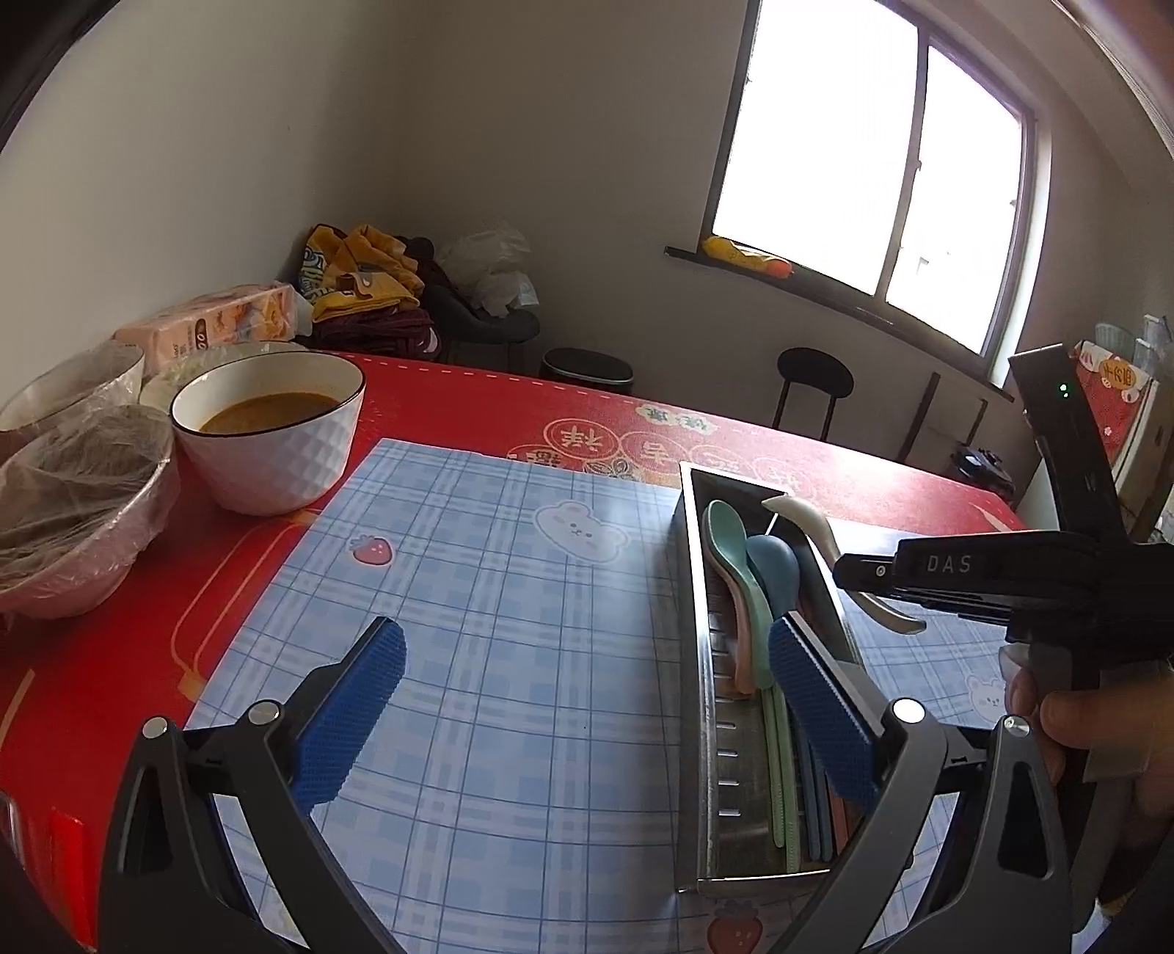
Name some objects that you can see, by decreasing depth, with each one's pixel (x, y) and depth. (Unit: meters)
1. black stool: [817, 369], 1.140 m
2. black stool: [574, 366], 1.065 m
3. black stool: [456, 322], 0.856 m
4. yellow cloth: [366, 268], 0.735 m
5. green spoon: [723, 536], 0.295 m
6. blue spoon: [772, 561], 0.264 m
7. white bowl: [279, 470], 0.223 m
8. blue plaid placemat: [516, 789], 0.151 m
9. metal cutlery tray: [726, 847], 0.136 m

